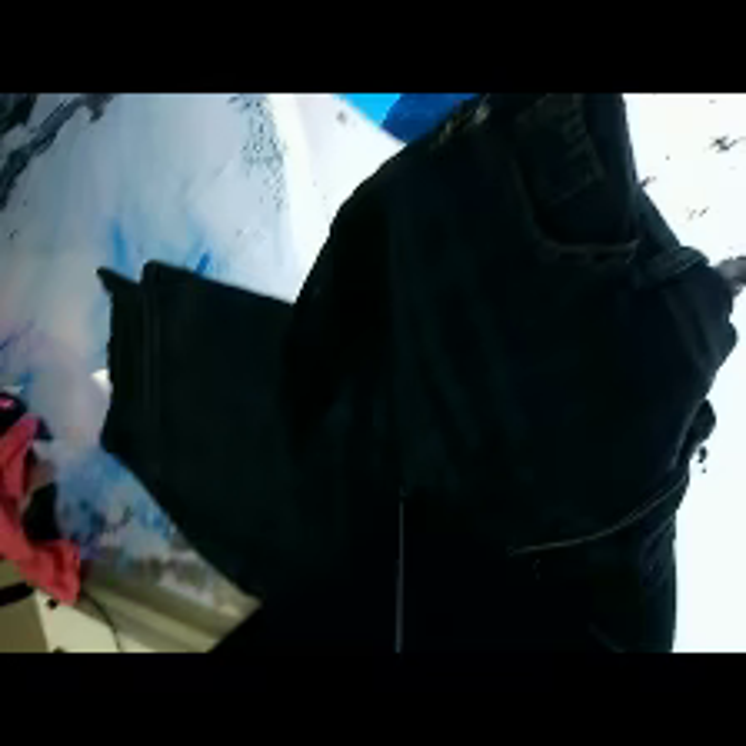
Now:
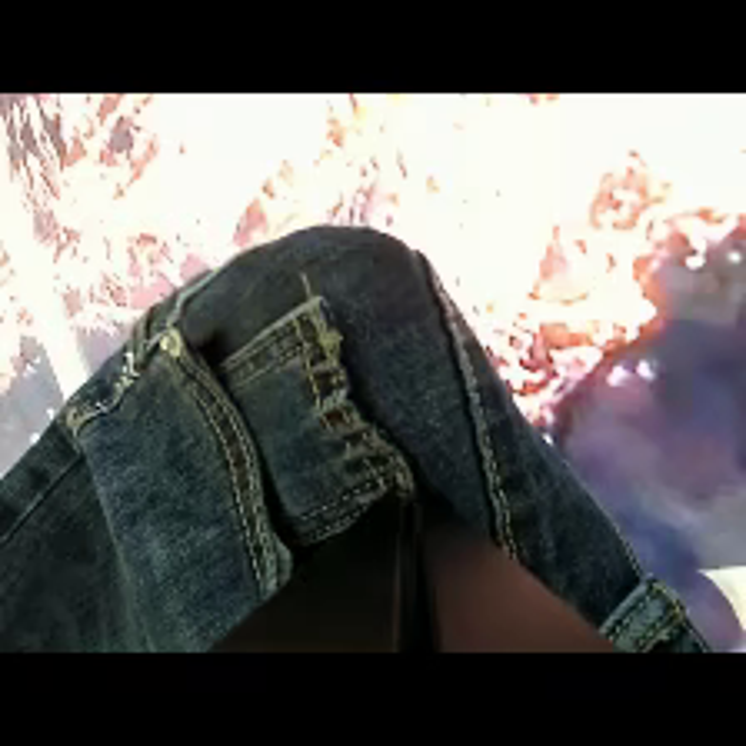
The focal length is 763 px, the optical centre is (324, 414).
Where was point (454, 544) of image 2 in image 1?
on the gripper
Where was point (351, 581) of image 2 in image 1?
on the gripper
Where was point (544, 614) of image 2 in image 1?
on the gripper
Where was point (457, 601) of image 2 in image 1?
on the gripper
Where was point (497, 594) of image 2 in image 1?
on the gripper
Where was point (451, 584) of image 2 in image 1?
on the gripper
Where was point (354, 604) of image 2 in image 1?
on the gripper
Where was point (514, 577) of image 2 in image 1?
on the gripper
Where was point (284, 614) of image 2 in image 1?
on the gripper
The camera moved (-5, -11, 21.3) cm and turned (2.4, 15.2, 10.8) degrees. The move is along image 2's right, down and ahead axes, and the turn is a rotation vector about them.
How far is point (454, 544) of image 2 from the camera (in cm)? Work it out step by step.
In image 1: it moves with the camera, so can't triangulate
Depth by eye ~ 12.9 cm
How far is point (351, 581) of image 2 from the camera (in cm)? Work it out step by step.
In image 1: it moves with the camera, so can't triangulate
Depth by eye ~ 11.7 cm
